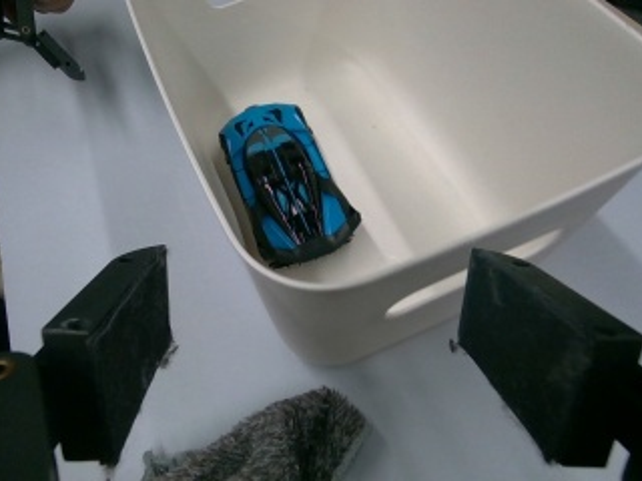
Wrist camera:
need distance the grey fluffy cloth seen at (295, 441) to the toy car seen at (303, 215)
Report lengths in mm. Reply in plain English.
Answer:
A string stretched from the grey fluffy cloth seen at (295, 441) to the toy car seen at (303, 215) would measure 134 mm.
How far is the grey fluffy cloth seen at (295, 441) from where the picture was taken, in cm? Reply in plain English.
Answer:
In this image, the depth of the grey fluffy cloth seen at (295, 441) is roughly 21.7 cm.
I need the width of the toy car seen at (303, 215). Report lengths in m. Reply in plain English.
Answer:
The breadth of the toy car seen at (303, 215) is about 0.063 m.
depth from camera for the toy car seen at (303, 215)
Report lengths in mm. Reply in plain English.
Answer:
The distance from the camera to the toy car seen at (303, 215) is 283 mm.
